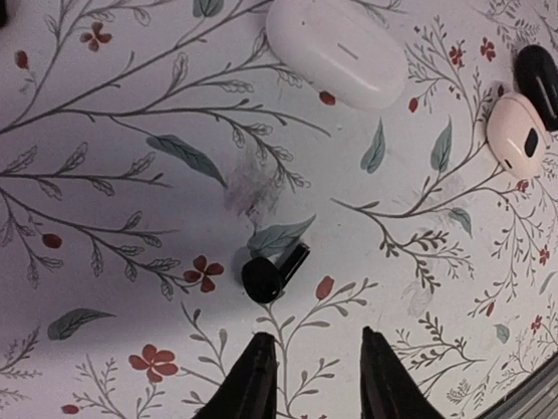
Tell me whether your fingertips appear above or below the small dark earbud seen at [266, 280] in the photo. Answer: In the photo, the fingertips are below the small dark earbud seen at [266, 280].
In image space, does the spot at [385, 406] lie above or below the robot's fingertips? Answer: The spot at [385, 406] appears below the robot's fingertips in the shot.
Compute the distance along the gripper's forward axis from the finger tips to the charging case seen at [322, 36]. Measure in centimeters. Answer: It's 7 centimeters.
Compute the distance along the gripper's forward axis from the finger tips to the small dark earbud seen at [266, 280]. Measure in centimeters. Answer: It's 4 centimeters.
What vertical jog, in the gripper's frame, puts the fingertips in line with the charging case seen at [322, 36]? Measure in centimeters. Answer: Go 8 centimeters up.
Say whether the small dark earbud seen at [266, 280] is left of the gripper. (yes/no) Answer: Yes.
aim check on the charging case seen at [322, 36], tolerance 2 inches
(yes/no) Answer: No.
